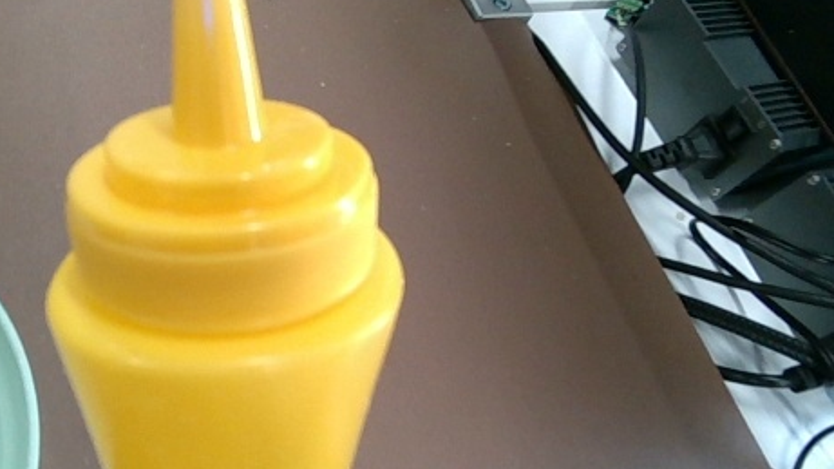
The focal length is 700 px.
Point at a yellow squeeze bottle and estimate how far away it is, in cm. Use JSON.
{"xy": [227, 288], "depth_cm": 6.8}
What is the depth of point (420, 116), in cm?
38.3
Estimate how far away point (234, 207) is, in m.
0.069
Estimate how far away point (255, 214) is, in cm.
6.9
